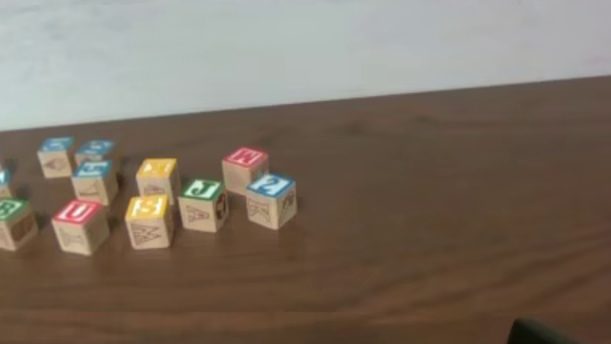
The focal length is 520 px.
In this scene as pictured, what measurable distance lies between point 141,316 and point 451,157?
0.313 meters

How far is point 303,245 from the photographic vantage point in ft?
1.283

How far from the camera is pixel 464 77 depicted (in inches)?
25.02

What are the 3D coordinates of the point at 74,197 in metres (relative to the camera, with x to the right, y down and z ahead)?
(-0.214, 0.023, 0.456)

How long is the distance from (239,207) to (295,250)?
7.5 cm

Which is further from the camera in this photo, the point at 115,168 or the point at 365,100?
the point at 365,100

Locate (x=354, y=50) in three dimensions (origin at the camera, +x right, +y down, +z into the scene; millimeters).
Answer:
(52, -137, 603)

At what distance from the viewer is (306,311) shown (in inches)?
13.07

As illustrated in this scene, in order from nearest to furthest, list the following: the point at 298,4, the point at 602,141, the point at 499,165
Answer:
the point at 499,165, the point at 602,141, the point at 298,4

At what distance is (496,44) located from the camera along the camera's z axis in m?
0.619

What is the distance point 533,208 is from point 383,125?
0.183 meters

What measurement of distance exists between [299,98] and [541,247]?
325 mm

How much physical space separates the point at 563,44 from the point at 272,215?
0.423 m

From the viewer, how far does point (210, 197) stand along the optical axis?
39.4 centimetres

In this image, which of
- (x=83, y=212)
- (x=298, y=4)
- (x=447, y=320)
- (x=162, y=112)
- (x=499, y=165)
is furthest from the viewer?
(x=162, y=112)

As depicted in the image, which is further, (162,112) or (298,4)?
(162,112)

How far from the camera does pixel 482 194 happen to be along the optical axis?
44.4 cm

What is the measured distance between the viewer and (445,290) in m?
0.348

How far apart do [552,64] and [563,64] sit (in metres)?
0.013

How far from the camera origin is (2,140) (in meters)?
0.572

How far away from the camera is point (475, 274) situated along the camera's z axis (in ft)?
1.186

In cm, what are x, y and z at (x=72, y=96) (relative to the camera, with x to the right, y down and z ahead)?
(-27.7, -9.0, 58.8)

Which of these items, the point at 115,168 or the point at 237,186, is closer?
the point at 237,186
